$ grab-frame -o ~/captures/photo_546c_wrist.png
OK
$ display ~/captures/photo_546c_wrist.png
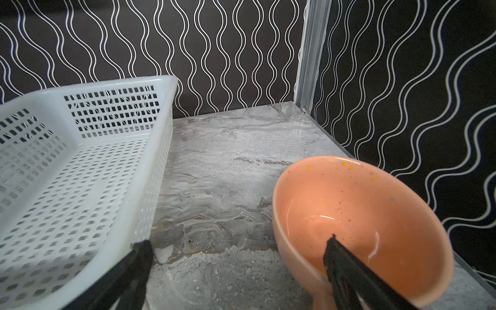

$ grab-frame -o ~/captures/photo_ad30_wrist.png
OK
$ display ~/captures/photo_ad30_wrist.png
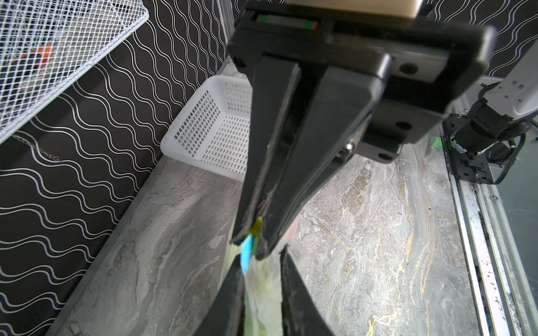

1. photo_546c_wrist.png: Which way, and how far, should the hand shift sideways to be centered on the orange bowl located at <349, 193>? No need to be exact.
Just about 12 centimeters to the right.
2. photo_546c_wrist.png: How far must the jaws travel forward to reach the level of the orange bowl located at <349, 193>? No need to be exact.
About 8 centimeters, forward only.
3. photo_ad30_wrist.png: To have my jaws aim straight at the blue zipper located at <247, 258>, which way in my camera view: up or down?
Go up to aim at the blue zipper located at <247, 258>.
